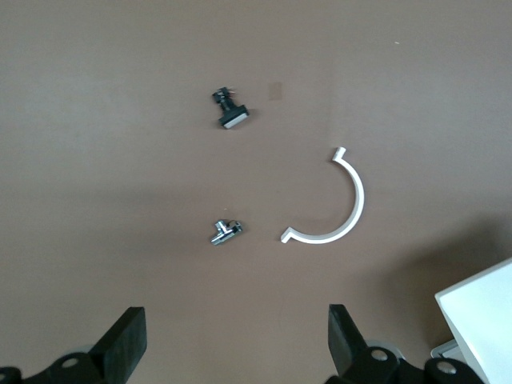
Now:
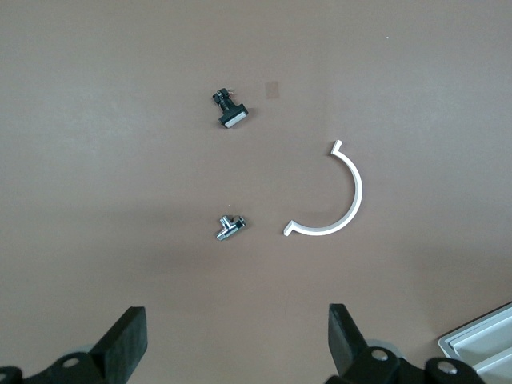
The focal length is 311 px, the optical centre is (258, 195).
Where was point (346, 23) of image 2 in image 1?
[355, 25]
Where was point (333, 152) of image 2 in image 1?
[335, 159]
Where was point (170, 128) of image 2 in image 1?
[166, 126]
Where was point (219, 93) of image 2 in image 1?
[220, 92]
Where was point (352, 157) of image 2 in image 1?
[355, 164]
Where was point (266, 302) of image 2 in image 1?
[260, 309]
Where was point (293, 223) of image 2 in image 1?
[291, 230]
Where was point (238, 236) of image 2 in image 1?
[233, 241]
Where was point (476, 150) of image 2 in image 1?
[479, 163]
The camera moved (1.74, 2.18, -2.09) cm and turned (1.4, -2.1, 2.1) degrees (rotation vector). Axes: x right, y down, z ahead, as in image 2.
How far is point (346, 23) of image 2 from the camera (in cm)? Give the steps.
Match in image 1: (355, 25)
Lens distortion: small
Corrected for the turn = (355, 25) rotated by (-1.4, 2.1, -2.1) degrees = (360, 29)
Disparity in x = 360 - 346 = 14 px
Pixels from centre = 360 - 258 = 102 px
Depth = (focal length * move right - pixels from centre * move ahead) / disparity = (311 * 1.74 - 102 * (-2.09)) / 14 = (541.14 - (-213.18)) / 14 = 754.32 / 14 = 53.9 cm
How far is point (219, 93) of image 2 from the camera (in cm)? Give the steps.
Match in image 1: (220, 92)
Lens distortion: small
Corrected for the turn = (220, 92) rotated by (-1.4, 2.1, -2.1) degrees = (228, 102)
Disparity in x = 228 - 219 = 9 px, too small to triangulate
Depth ~ 54.6 cm
